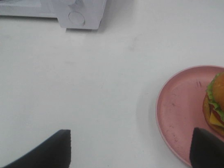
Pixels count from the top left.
In the gripper's forward direction, the gap from the tips to the round pink plate seen at (180, 111) measures 23.6 centimetres.
Measured sideways from the fingers, the position of the round pink plate seen at (180, 111) is 9.6 centimetres right.
